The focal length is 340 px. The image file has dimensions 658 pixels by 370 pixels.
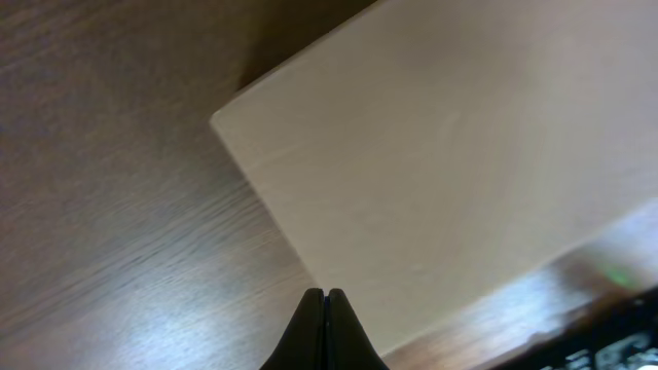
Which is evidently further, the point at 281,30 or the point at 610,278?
the point at 610,278

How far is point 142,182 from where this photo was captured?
0.795 ft

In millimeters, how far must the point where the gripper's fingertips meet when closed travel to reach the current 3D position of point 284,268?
205

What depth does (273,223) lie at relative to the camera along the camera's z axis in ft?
0.898

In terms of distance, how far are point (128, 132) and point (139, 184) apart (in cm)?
3.9

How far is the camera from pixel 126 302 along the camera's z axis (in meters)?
0.279

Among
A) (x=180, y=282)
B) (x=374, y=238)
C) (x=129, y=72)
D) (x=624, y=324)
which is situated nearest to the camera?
(x=374, y=238)

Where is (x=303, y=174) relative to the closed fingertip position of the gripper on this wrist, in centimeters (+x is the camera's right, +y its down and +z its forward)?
(-1.2, -4.0, 7.0)

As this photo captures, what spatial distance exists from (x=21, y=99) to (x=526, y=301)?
1.566 feet

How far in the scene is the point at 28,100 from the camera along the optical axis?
21.0 cm

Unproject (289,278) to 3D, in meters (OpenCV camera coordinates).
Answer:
(-0.037, 0.082, 0.297)

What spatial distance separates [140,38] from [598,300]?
1.695 feet

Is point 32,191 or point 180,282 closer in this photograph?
point 32,191

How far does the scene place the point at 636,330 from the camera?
38.0cm

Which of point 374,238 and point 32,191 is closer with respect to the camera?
point 374,238

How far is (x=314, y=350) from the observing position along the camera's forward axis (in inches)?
2.43

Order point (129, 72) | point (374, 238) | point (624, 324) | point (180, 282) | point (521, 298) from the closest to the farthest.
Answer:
point (374, 238), point (129, 72), point (180, 282), point (521, 298), point (624, 324)

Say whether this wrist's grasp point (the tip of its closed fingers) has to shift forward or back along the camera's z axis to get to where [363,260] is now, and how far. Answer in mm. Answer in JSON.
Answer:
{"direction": "forward", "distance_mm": 67}

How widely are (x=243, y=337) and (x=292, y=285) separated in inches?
2.92

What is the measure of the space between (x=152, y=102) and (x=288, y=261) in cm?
16.2

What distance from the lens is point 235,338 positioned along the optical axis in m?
0.314

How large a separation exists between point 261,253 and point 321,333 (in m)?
0.221

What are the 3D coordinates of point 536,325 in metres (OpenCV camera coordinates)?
(0.238, 0.161, 0.383)

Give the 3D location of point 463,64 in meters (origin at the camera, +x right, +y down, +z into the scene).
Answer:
(0.063, -0.058, 0.159)

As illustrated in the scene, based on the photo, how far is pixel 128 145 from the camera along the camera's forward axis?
9.08 inches

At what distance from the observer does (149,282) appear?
27.5 centimetres

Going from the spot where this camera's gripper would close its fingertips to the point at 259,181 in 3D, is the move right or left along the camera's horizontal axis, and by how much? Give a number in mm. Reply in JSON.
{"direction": "left", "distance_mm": 34}
